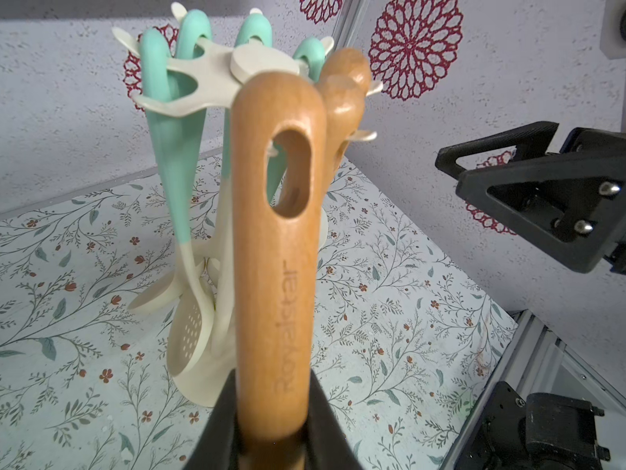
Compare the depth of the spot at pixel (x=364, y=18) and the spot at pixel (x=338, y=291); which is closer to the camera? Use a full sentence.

From the camera's viewpoint, the closer of the spot at pixel (x=364, y=18) and the spot at pixel (x=338, y=291) is the spot at pixel (x=338, y=291).

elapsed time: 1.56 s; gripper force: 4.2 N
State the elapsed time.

The elapsed time is 1.56 s.

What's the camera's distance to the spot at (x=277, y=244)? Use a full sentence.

The spot at (x=277, y=244) lies at roughly 2.0 inches from the camera.

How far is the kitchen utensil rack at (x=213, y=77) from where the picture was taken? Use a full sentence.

In camera coordinates, the kitchen utensil rack at (x=213, y=77) has a depth of 3.9 inches.

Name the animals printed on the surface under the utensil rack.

The surface isn't printed with animals; it has a pattern of leafy branches and small flowers.

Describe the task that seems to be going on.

A gripper seems to be handling a wooden-handled kitchen utensil near a rack of hanging utensils.

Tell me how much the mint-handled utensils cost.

I can't tell what they cost from the photo.

